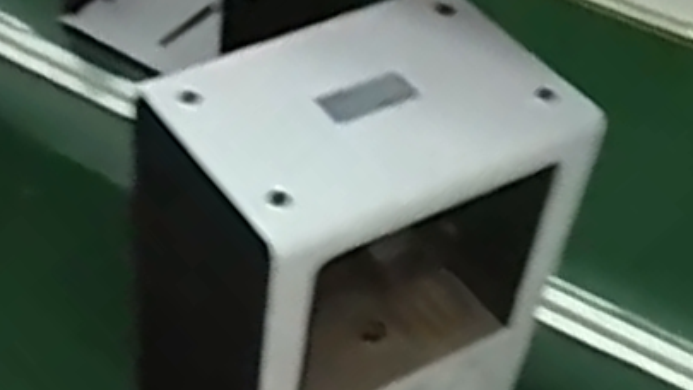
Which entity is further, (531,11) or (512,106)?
(531,11)

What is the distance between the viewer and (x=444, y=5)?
68.6 centimetres

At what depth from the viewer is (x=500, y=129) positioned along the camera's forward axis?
24.14 inches

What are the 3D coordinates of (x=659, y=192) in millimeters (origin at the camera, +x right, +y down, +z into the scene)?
(318, -2, 1260)

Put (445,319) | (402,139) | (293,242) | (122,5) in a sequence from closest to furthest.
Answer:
(293,242)
(402,139)
(445,319)
(122,5)

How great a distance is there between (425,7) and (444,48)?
0.038 m

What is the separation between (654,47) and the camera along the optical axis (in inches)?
50.67

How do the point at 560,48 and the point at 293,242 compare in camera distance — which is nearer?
the point at 293,242

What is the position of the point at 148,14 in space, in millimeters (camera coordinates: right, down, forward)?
(-198, -181, 1187)

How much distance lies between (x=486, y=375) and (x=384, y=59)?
0.754ft

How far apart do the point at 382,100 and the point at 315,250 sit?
10.7 cm

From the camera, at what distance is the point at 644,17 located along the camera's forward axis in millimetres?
1300

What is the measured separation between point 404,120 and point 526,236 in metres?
0.111

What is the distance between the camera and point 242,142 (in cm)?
58.8

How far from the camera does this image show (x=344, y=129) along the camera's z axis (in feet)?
1.984

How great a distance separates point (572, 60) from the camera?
130.6 centimetres

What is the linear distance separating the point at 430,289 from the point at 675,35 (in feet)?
2.216

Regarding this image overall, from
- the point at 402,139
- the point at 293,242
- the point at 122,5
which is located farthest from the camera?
the point at 122,5

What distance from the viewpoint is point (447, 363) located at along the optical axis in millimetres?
709

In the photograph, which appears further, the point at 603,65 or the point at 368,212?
the point at 603,65

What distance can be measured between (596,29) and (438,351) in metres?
0.688

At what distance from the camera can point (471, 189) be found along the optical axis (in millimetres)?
600

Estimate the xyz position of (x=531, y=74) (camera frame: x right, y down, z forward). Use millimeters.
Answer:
(97, -63, 648)
